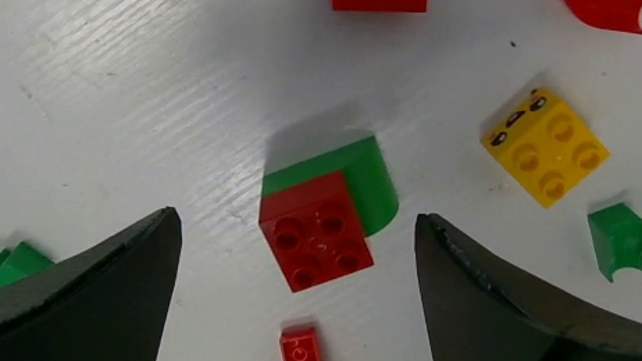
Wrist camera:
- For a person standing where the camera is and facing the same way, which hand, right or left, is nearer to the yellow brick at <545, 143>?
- Right.
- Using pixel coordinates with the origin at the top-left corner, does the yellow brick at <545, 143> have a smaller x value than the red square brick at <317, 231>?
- No.
